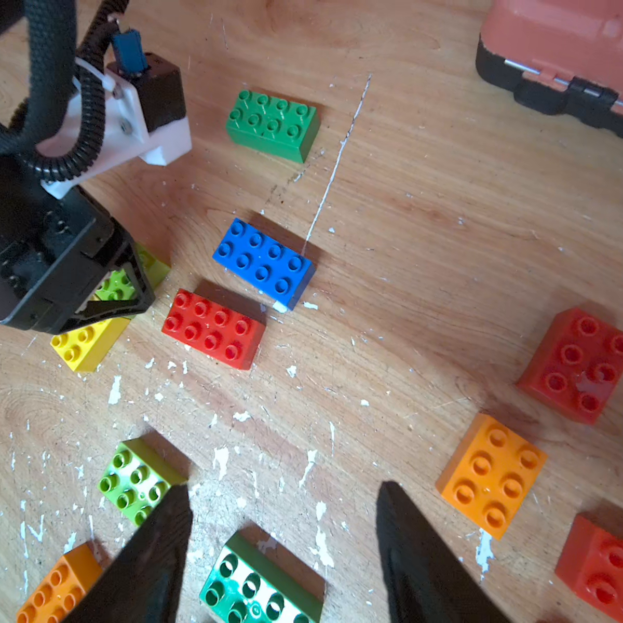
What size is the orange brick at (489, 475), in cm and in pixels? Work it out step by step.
Physical size ≈ 4.7 cm
Opposite edges: (466, 515), (514, 433)
Apparent size = √((514 - 466)² + (515 - 433)²) = 95 px
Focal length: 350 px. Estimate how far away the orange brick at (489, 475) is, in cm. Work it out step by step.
Depth = focal length · physical size / apparent size = 350 · 4.7 / 95 = 17.3 cm
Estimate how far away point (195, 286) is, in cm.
26.5
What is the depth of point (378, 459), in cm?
21.2
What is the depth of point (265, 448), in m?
0.229
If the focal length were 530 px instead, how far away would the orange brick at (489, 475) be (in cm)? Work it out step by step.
Depth = focal length · physical size / apparent size = 530 · 4.7 / 95 = 26.2 cm
